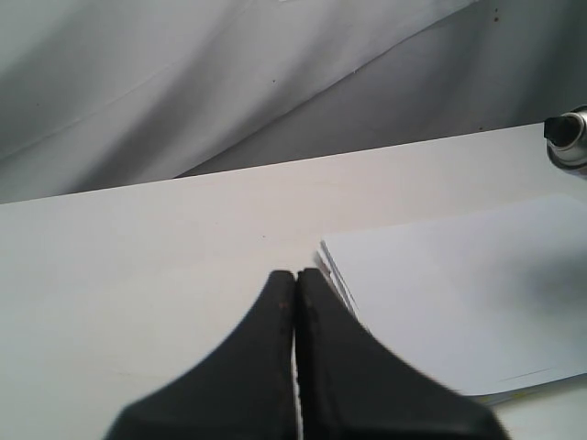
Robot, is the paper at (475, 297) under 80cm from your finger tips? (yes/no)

Yes

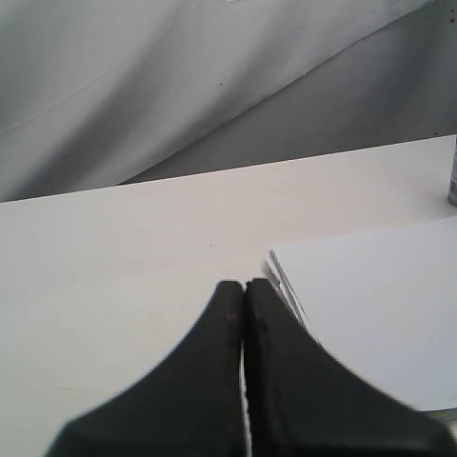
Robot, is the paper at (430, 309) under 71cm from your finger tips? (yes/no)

Yes

